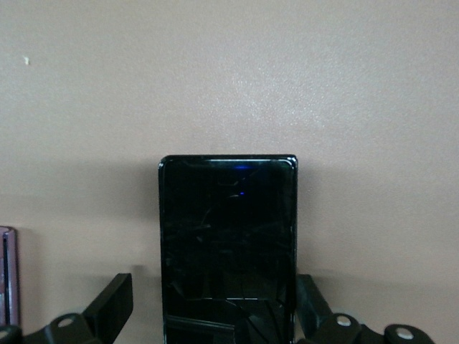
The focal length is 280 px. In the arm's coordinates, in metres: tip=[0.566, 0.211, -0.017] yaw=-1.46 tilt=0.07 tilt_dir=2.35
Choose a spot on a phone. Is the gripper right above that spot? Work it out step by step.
Phone: at (228, 206)
Spot straight below the gripper: (214, 280)
Gap right in the image ≈ 0.011 m
Gap up in the image ≈ 0.050 m
Image right, in the arm's axes = (cos(yaw), sin(yaw)) = (cos(-1.46), sin(-1.46)) = (0.111, -0.994)
Image up, in the arm's axes = (-sin(yaw), cos(yaw)) = (0.994, 0.111)
Move = gap right * image right + gap up * image up = 0.011 * (0.111, -0.994) + 0.050 * (0.994, 0.111) = (0.051, -0.005) m
New position = tip + move = (0.566, 0.211) + (0.051, -0.005) = (0.617, 0.206) m
Length of the move = sqrt(0.051^2 + (-0.005)^2) = 0.051 m
Lined up (within 0.02 m)? 0.051 >= 0.02, so no
